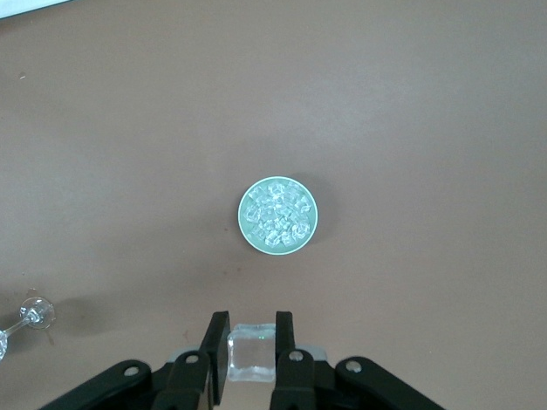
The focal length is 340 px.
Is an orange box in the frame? no
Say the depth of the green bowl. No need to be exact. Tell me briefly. The green bowl appears at a camera distance of 59 centimetres.
